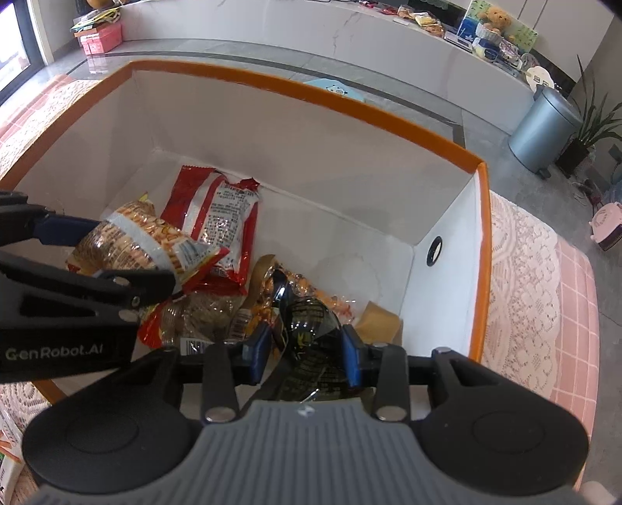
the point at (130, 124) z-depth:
216 mm
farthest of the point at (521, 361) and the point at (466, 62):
the point at (466, 62)
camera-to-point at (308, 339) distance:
128 mm
